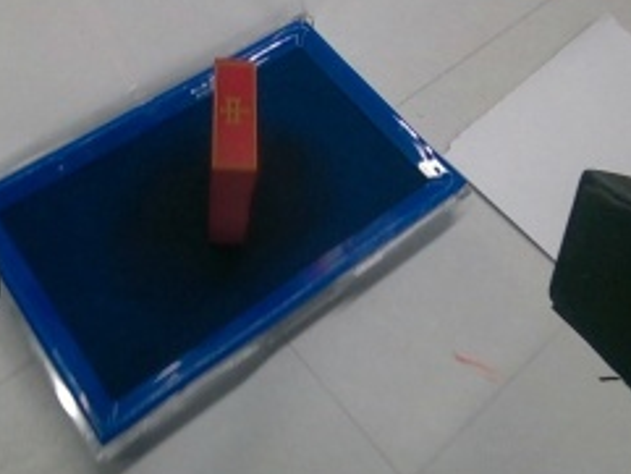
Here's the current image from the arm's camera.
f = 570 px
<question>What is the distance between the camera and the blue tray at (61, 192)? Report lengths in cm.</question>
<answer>16.2 cm</answer>
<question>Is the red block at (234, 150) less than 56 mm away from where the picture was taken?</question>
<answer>No</answer>
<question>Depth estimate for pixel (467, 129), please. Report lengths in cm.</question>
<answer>21.4 cm</answer>
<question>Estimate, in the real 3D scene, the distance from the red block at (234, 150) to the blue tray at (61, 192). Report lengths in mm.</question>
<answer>68 mm</answer>
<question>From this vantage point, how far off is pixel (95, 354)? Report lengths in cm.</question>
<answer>14.4 cm</answer>
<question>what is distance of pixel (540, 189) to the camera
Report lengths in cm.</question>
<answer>20.9 cm</answer>
